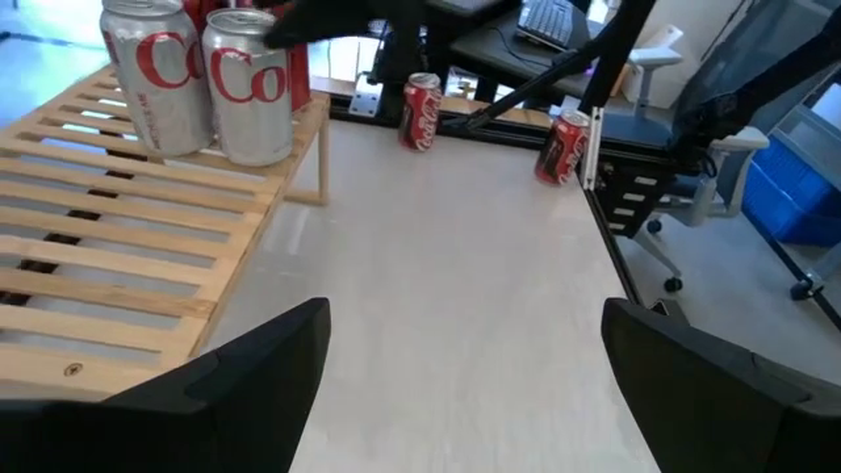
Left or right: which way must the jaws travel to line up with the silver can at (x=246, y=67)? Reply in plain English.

The silver can at (x=246, y=67)? left.

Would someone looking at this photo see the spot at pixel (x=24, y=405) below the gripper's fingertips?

Yes.

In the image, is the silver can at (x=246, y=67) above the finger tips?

Yes.

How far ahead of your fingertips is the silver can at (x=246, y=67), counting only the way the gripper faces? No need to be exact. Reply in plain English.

Around 10 inches to go.

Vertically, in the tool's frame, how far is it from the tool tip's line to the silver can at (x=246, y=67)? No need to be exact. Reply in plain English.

Just 3 inches up.

